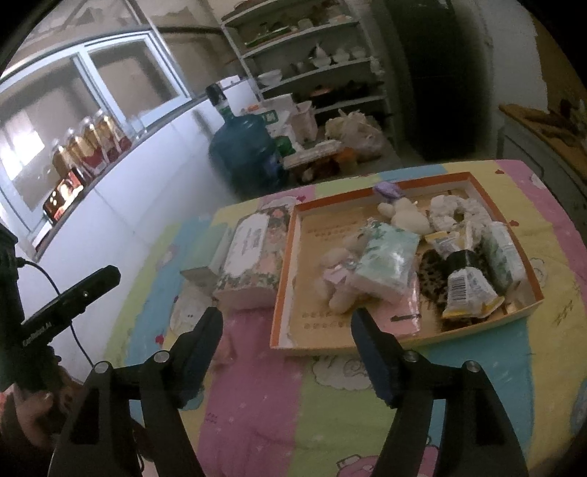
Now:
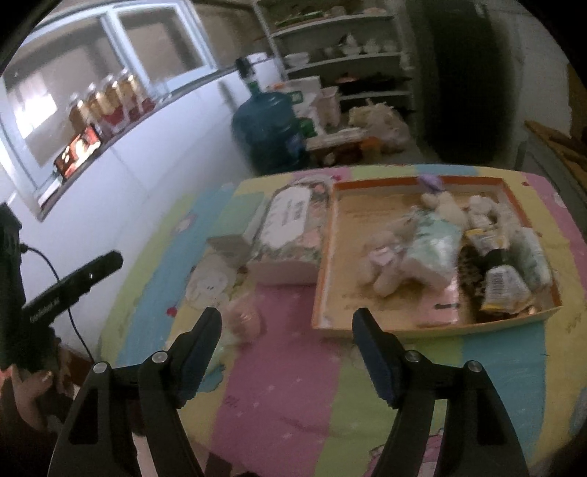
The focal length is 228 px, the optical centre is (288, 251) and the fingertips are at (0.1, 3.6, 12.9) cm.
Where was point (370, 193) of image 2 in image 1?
[331, 210]
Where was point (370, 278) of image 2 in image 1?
[326, 296]
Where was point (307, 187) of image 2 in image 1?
[266, 213]
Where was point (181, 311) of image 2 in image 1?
[167, 339]
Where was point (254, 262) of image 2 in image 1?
[219, 291]
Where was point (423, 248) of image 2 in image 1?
[371, 263]
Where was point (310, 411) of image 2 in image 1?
[278, 425]
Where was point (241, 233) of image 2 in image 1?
[207, 265]
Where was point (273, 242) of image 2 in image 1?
[234, 271]
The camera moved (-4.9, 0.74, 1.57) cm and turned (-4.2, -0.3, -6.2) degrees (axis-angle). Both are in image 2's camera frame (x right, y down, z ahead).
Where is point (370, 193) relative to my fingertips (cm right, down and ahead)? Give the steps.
In image 1: (331, 210)
Lens distortion: too large to triangulate
Depth ≈ 32.4 cm
Right of the camera ≈ 12.6 cm
Down from the camera ≈ -8.8 cm
From the fingertips = (right, down, depth) - fingertips = (12.6, -8.8, 32.4) - (0.1, 3.6, 12.9) = (12.5, -12.4, 19.5) cm
Between the fingers? no
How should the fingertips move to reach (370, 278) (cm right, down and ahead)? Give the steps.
In image 1: (326, 296)
Lens distortion: too large to triangulate
Depth ≈ 22.5 cm
Right of the camera ≈ 8.6 cm
Down from the camera ≈ 2.8 cm
From the fingertips = (right, down, depth) - fingertips = (8.6, 2.8, 22.5) - (0.1, 3.6, 12.9) = (8.5, -0.8, 9.6) cm
Between the fingers? no
